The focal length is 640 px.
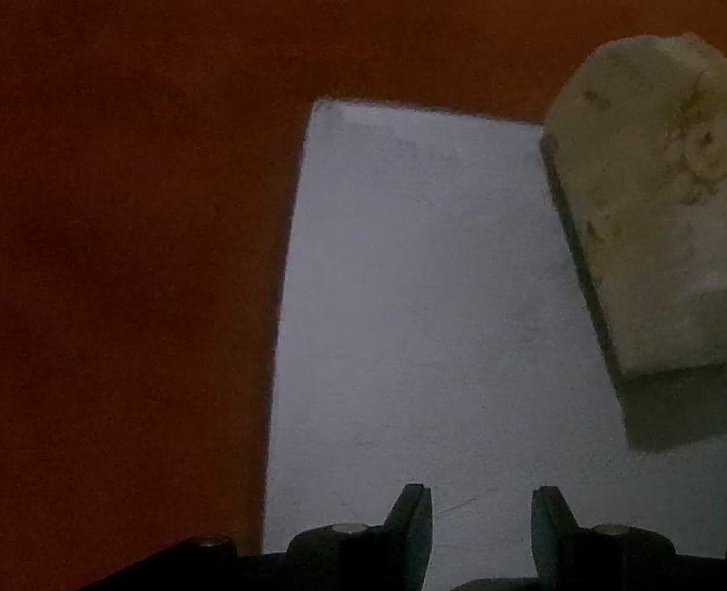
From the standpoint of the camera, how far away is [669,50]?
0.797 ft

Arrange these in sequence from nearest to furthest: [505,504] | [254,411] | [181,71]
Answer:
[505,504]
[254,411]
[181,71]

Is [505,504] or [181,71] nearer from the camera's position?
[505,504]

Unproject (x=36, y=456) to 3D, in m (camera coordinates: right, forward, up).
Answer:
(-0.158, 0.269, -0.071)

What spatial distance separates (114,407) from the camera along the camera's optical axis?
28.2 cm

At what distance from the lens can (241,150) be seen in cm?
35.2

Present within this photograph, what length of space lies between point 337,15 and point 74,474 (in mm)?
325

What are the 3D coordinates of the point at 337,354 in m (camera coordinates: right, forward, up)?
(-0.011, 0.268, -0.024)

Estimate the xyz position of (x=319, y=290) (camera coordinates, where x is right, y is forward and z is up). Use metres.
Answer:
(-0.019, 0.282, 0.002)

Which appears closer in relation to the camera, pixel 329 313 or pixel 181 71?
pixel 329 313

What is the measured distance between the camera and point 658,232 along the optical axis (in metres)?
0.242

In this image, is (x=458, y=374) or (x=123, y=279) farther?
(x=123, y=279)

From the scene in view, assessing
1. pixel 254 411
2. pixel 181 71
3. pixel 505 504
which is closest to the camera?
pixel 505 504

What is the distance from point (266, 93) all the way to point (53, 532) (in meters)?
0.267

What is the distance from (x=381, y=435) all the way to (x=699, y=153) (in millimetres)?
173

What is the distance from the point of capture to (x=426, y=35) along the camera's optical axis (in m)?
0.403

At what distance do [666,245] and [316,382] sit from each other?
0.506 feet

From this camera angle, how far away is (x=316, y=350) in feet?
0.881

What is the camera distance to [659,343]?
24.1 centimetres

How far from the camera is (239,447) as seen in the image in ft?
0.904

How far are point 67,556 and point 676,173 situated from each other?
0.311m

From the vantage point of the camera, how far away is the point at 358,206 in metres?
0.303

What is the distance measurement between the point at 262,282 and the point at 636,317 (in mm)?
176
